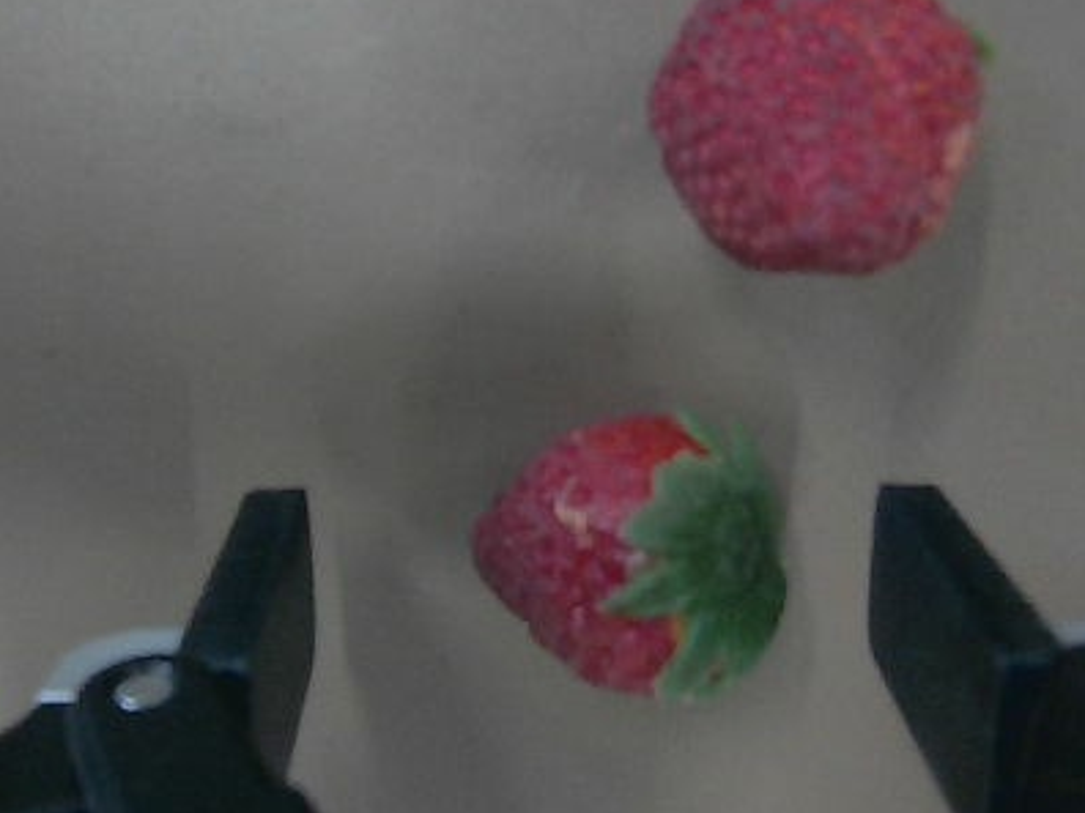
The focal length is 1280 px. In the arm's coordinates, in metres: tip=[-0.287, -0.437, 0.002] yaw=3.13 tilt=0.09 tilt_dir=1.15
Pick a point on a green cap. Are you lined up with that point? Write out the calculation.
Green cap: at (713, 543)
Spot straight below the gripper: (594, 553)
Offset right in the picture ~ 0.013 m
Offset up in the picture ~ 0.014 m
Picture right, in the arm's axes = (cos(yaw), sin(yaw)) = (cos(3.13), sin(3.13)) = (-1.000, 0.012)
Picture up, in the arm's axes = (-sin(yaw), cos(yaw)) = (-0.012, -1.000)
Move = offset right * picture right + offset up * picture up = 0.013 * (-1.000, 0.012) + 0.014 * (-0.012, -1.000) = (-0.013, -0.014) m
New position = tip + move = (-0.287, -0.437) + (-0.013, -0.014) = (-0.300, -0.451) m
Distance to move = sqrt((-0.013)**2 + (-0.014)**2) = 0.019 m
Lined up (within 0.02 m)? 0.019 < 0.02, so yes
